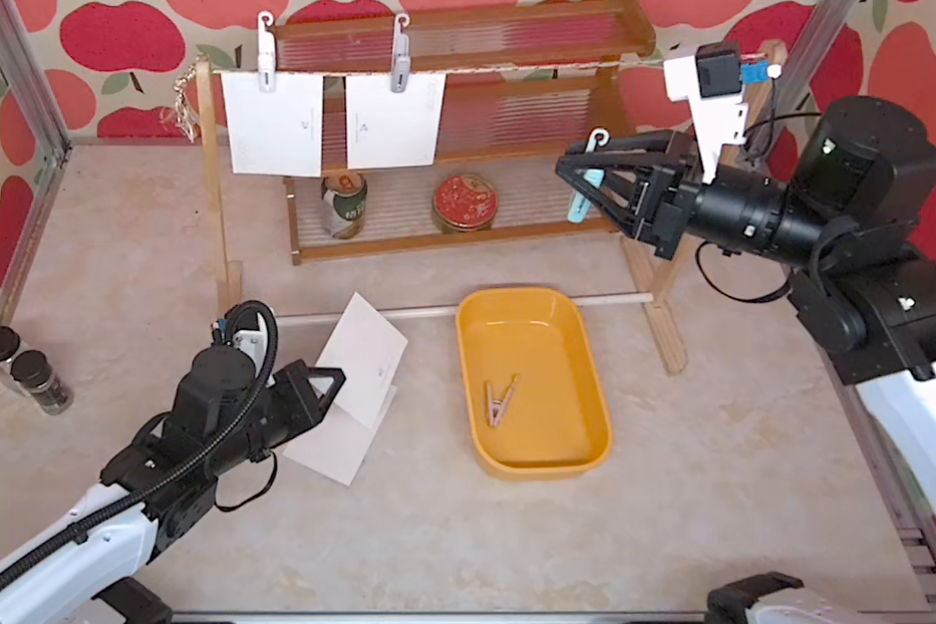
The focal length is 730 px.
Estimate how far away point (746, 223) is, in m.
0.512
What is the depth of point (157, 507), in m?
0.584
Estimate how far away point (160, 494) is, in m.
0.588
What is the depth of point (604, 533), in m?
0.839
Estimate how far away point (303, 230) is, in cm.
112.1
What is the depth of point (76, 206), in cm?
116.1
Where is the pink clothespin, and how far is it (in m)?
(494, 410), 0.915 m
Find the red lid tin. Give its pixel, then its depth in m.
(462, 202), 1.102 m
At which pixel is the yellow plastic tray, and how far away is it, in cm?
(535, 395), 93.3 cm
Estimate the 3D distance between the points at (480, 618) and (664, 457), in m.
0.302
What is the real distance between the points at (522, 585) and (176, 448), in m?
0.424
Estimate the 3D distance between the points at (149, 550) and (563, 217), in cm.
77.5
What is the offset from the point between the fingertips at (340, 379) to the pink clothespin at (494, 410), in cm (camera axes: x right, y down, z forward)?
18.8, 6.0, 9.1
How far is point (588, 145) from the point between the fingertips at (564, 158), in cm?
2.1
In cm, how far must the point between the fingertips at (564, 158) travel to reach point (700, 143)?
10.6
